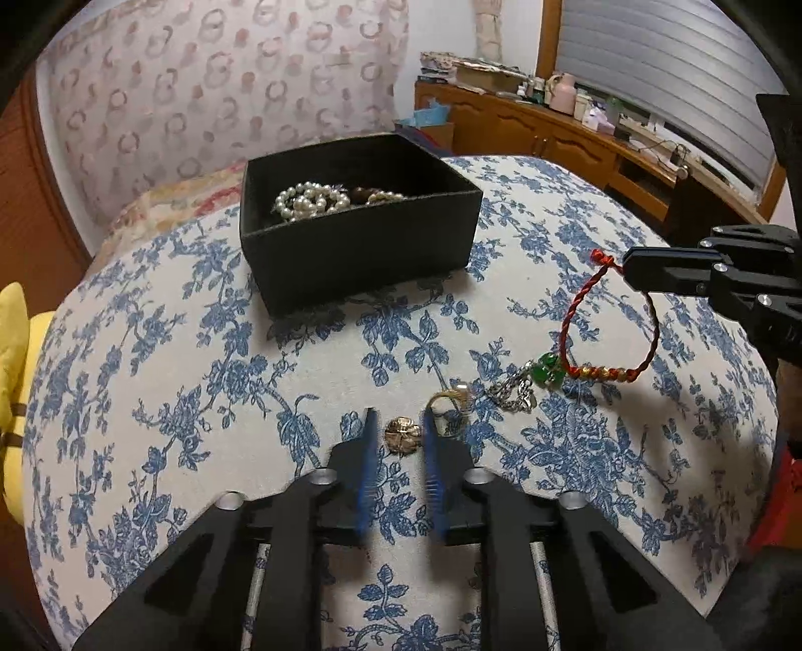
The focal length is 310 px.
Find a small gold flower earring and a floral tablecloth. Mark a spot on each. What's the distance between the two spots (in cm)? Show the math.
Small gold flower earring: pixel (402, 436), depth ≈ 12.5 cm
Floral tablecloth: pixel (166, 351), depth ≈ 14.9 cm
Offset in the image plane ≈ 14.8 cm
Depth offset = 14.9 − 12.5 = 2.4 cm
Distance = √(offset in the image plane² + depth offset²) = √(14.8² + 2.4²) = 15.0 cm
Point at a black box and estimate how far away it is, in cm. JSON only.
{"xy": [371, 261], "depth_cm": 16.1}
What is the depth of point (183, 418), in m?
0.126
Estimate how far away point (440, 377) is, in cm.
14.7
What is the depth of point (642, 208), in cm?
87.3
